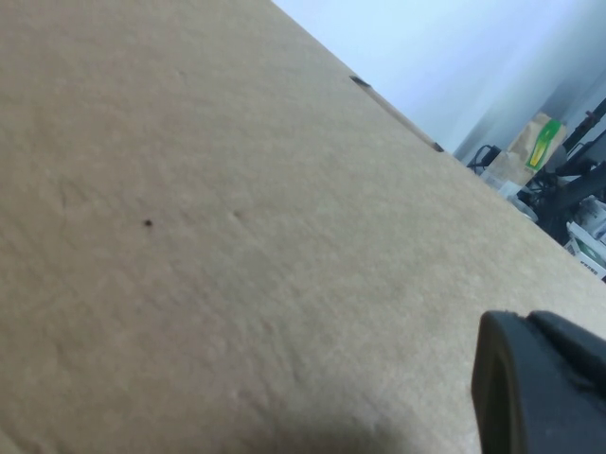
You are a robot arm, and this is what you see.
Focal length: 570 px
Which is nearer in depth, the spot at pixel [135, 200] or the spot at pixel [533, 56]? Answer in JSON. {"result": "spot at pixel [135, 200]"}
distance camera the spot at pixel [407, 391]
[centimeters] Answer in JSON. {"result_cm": 15.5}
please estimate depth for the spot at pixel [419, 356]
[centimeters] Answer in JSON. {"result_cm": 16.9}
